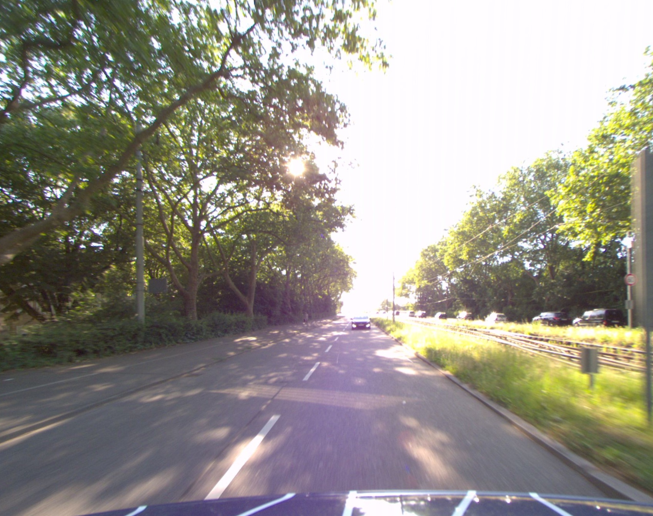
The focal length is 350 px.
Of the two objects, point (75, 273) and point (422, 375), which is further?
point (75, 273)

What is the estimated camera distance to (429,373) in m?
8.91

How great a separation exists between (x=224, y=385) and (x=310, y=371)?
103 inches

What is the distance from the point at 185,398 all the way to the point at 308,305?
56510mm

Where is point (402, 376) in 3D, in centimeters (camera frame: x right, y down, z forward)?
(199, 307, 862)

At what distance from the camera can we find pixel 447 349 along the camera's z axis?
404 inches

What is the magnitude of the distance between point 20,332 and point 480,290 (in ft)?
206

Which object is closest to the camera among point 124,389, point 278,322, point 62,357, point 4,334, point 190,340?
point 124,389

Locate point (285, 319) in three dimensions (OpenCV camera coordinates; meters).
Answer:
(-5.46, 8.65, 48.24)

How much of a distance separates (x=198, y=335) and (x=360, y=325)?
54.8 feet

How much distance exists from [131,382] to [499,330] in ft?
81.9

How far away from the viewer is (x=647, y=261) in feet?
11.3

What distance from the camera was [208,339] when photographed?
21.2m

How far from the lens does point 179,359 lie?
13.5 meters

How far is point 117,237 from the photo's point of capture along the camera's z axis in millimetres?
25260

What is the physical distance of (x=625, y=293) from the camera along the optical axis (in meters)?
28.5

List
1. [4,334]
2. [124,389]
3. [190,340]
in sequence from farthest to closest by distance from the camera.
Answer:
[190,340] → [4,334] → [124,389]

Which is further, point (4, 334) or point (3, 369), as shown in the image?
point (4, 334)

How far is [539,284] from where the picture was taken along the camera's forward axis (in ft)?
143

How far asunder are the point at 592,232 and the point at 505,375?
880 inches

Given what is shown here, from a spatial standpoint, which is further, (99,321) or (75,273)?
(75,273)

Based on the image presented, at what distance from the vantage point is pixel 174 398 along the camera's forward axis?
757 cm

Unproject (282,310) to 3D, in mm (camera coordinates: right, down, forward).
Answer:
(-5919, 7439, 48574)
